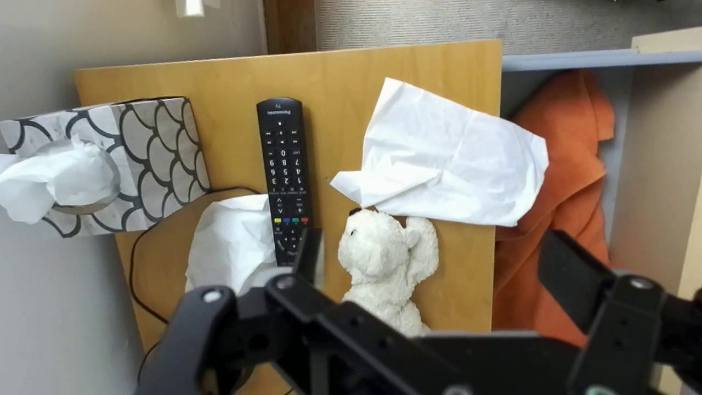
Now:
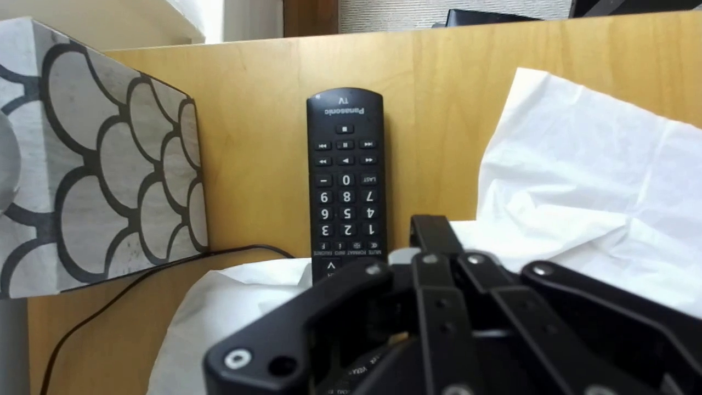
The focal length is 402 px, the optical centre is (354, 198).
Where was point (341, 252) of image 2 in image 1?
[284, 193]
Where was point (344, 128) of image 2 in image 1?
[279, 123]
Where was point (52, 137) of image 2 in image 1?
[130, 160]
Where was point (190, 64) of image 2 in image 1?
[182, 75]
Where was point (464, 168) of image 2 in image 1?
[355, 140]
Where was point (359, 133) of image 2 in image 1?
[288, 125]
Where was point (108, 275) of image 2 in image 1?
[164, 216]
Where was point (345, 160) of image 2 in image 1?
[282, 141]
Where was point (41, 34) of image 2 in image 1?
[115, 111]
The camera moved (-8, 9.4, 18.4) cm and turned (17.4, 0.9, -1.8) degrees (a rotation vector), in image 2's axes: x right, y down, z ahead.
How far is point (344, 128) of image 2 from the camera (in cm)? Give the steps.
In image 1: (279, 123)
Lens distortion: small
Corrected for the turn = (279, 123) rotated by (-17.4, -0.9, 1.8) degrees = (274, 244)
Disparity in y = 244 − 128 = 116 px
Pixels from centre = 244 − 198 = 46 px
Depth = (focal length × move down − pixels from centre × move ahead) / disparity = (402 × 9.4 − 46 × 18.4) / 116 = (3778.8 − 846.4) / 116 = 2932.4 / 116 = 25.3 cm
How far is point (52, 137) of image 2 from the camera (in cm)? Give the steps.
In image 1: (130, 160)
Lens distortion: small
Corrected for the turn = (130, 160) rotated by (-17.4, -0.9, 1.8) degrees = (118, 276)
Disparity in y = 276 − 137 = 139 px
Pixels from centre = 276 − 198 = 78 px
Depth = (focal length × move down − pixels from centre × move ahead) / disparity = (402 × 9.4 − 78 × 18.4) / 139 = (3778.8 − 1435.2) / 139 = 2343.6 / 139 = 16.9 cm
